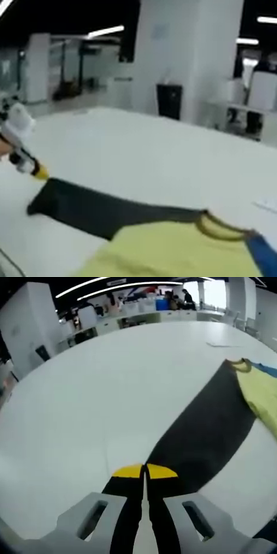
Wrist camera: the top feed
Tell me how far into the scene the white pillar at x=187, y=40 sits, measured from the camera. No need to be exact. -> 2.9 metres
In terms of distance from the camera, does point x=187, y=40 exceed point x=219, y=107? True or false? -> false
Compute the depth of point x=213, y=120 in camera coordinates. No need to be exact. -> 3.4 metres
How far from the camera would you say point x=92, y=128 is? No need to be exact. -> 1.4 metres
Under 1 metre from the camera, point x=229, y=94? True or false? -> false
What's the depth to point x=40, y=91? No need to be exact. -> 6.2 metres
